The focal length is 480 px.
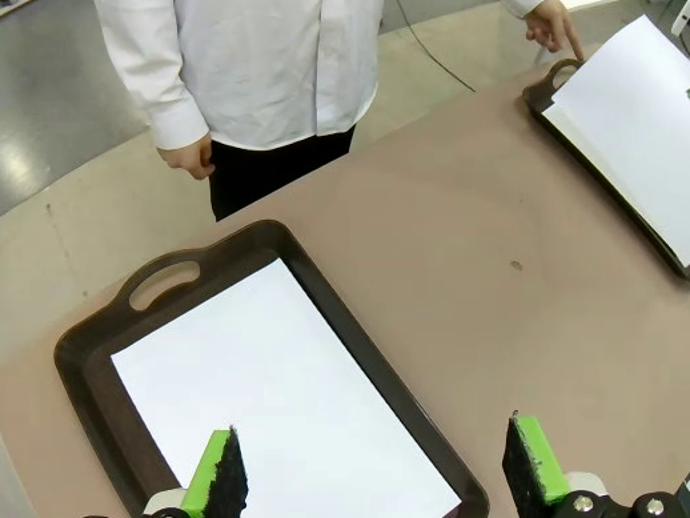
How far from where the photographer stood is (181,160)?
2.082 ft

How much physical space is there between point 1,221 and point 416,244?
162.8 centimetres

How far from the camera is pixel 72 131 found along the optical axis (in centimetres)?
164.8

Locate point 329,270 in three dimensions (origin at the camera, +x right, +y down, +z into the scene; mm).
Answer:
(-17, 13, 528)

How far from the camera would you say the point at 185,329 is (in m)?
0.477

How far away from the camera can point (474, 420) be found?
1.527 feet

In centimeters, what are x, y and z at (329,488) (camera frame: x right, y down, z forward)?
(-1.5, 21.7, 42.0)

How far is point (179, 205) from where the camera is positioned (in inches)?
60.27

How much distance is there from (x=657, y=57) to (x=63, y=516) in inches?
34.50

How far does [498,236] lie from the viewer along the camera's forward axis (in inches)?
22.43

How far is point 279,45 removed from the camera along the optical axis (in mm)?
580

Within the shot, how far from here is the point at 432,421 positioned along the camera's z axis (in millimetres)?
463

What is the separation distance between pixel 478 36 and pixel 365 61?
186.0 cm

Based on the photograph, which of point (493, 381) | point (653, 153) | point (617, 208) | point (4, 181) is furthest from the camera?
point (4, 181)

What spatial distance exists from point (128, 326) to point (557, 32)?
2.357ft

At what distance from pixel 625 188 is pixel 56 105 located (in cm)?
202.9

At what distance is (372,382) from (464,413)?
10.2 centimetres

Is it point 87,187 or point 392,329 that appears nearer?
point 392,329

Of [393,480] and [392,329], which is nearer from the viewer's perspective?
[393,480]

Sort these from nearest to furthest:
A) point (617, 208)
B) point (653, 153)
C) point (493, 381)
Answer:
1. point (493, 381)
2. point (653, 153)
3. point (617, 208)

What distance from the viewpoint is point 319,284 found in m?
0.497

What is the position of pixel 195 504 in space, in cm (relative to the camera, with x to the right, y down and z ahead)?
(-3.3, 5.4, 9.3)

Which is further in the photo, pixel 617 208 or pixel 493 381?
pixel 617 208
